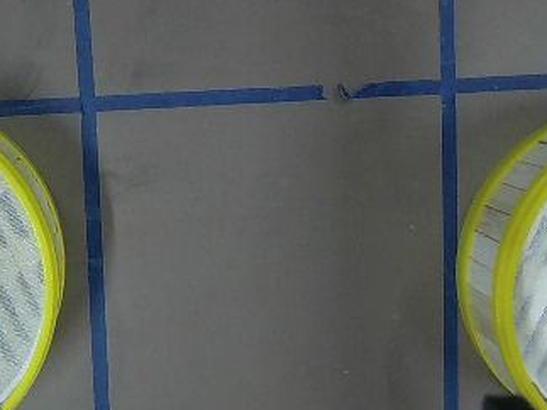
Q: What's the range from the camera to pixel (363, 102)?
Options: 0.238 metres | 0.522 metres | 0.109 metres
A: 0.522 metres
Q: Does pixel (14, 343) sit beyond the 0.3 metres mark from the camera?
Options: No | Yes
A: Yes
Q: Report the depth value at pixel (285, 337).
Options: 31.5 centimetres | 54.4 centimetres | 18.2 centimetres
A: 54.4 centimetres
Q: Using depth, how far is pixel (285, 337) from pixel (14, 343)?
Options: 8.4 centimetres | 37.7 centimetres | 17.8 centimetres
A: 17.8 centimetres
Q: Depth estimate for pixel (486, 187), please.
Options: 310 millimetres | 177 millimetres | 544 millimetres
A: 544 millimetres
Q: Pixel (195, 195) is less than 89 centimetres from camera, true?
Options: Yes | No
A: Yes
